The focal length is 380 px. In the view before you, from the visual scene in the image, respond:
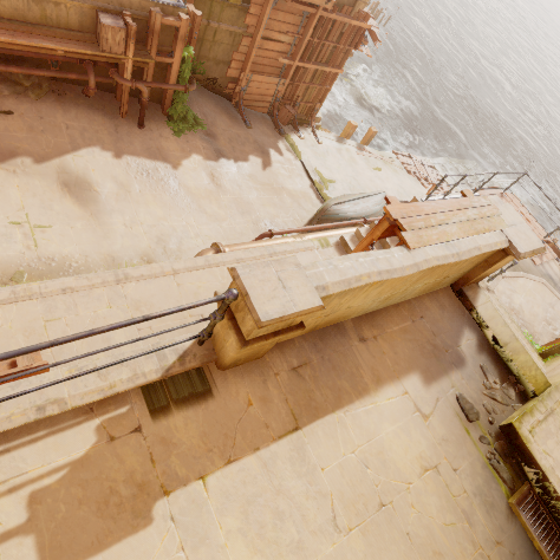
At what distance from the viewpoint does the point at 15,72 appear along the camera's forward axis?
31.1 feet

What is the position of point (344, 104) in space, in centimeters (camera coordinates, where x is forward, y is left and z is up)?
(2855, -467, 1270)

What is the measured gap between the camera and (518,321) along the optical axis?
990cm

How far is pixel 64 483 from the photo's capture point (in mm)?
2667

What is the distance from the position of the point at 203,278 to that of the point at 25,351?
20.9 ft

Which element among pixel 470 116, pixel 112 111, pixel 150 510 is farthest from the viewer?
pixel 470 116

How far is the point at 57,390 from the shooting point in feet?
9.44

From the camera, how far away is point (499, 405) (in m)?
5.06

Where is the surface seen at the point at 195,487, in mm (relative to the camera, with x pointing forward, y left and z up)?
(3008, 699, -1719)

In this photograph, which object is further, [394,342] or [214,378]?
[394,342]

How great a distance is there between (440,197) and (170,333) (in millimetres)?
9305

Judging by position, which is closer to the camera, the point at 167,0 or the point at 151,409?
the point at 151,409

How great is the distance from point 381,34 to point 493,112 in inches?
609

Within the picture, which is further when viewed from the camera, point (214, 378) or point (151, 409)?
point (214, 378)

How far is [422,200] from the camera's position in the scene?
11.5 metres

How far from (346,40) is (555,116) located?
57.0 m

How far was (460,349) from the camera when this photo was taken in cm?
536

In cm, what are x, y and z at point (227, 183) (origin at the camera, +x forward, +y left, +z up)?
(1292, 179, 319)

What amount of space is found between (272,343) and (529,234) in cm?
440

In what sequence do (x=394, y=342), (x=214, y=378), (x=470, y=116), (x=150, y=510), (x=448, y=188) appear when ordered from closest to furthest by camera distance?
(x=150, y=510)
(x=214, y=378)
(x=394, y=342)
(x=448, y=188)
(x=470, y=116)

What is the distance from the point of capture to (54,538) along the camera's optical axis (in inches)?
97.6

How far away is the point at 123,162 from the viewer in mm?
10816

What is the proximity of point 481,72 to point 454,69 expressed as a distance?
7470 mm
